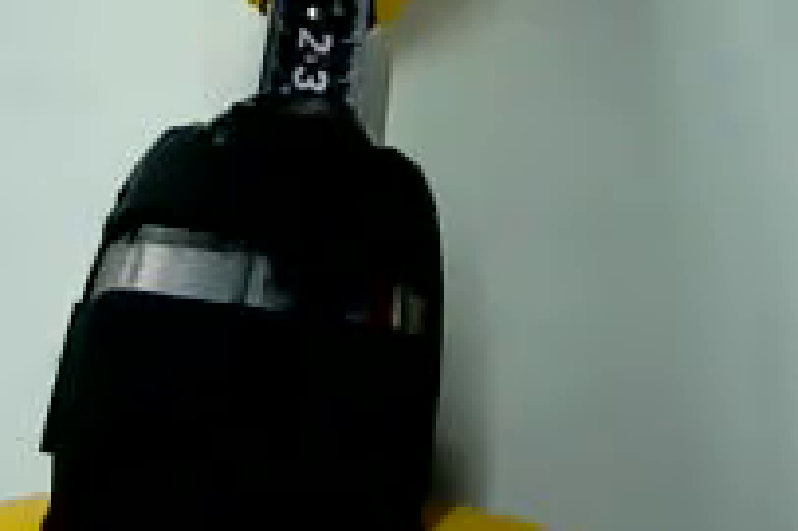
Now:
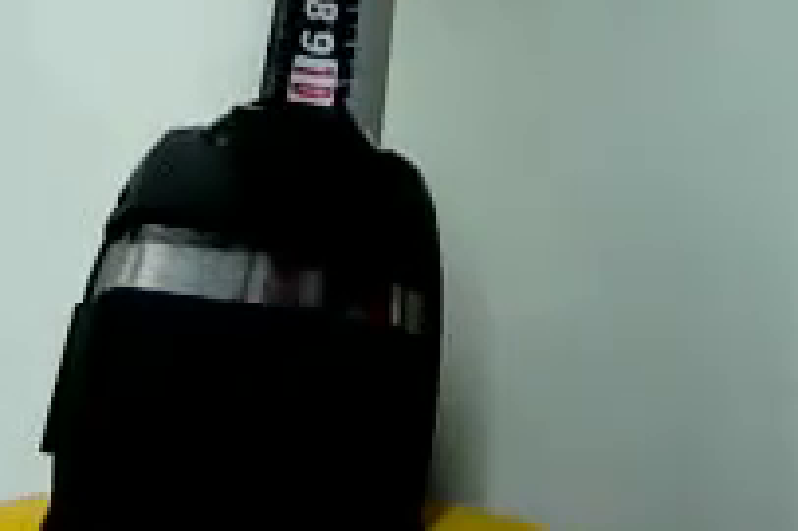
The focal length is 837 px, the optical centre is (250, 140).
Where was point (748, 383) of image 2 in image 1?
[745, 384]
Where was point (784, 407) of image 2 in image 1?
[780, 407]
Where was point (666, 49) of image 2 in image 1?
[661, 56]
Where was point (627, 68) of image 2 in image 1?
[622, 75]
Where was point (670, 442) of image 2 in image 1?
[667, 442]
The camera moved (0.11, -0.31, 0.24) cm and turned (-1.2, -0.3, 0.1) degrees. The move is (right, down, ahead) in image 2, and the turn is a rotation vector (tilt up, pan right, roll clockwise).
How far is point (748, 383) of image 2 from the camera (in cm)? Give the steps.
Same point in image 1: (745, 384)
Lens distortion: too large to triangulate
Estimated depth ≈ 16.6 cm
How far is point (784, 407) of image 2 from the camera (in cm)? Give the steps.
Same point in image 1: (780, 407)
Lens distortion: too large to triangulate
Estimated depth ≈ 16.2 cm
